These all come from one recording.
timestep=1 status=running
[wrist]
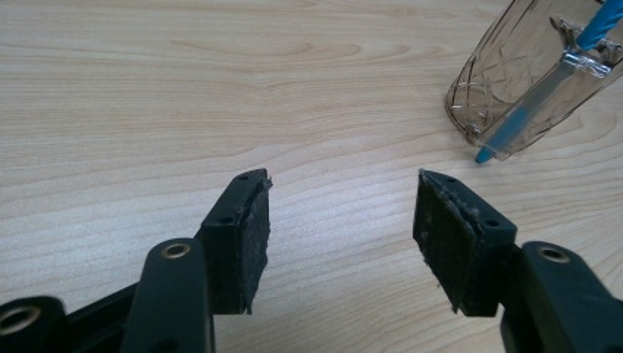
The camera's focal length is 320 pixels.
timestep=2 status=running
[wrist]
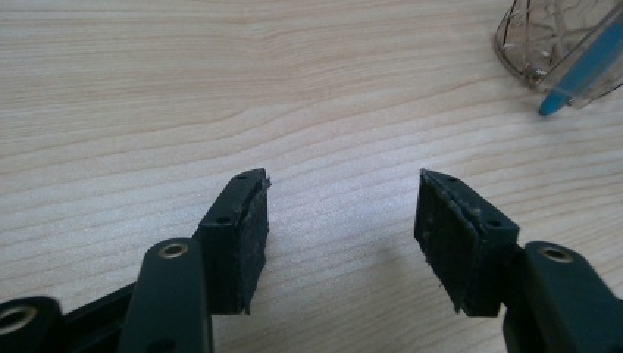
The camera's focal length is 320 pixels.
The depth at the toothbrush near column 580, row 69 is 13 cm.
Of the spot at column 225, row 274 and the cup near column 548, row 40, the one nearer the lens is the spot at column 225, row 274.
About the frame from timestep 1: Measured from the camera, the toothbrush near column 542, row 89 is 16 cm away.
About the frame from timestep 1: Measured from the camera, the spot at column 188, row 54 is 21 cm away.
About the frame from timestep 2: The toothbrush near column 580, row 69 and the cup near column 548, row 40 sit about 3 cm from each other.
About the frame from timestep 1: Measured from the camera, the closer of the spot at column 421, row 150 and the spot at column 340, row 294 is the spot at column 340, row 294.
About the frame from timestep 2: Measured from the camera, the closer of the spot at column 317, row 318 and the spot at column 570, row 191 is the spot at column 317, row 318.
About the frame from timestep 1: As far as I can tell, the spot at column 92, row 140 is 15 cm from the camera.
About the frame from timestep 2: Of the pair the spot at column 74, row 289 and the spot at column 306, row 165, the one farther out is the spot at column 306, row 165.
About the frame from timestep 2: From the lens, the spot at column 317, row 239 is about 11 cm away.
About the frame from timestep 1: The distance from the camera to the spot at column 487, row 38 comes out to 20 cm.
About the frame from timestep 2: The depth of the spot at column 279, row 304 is 10 cm.
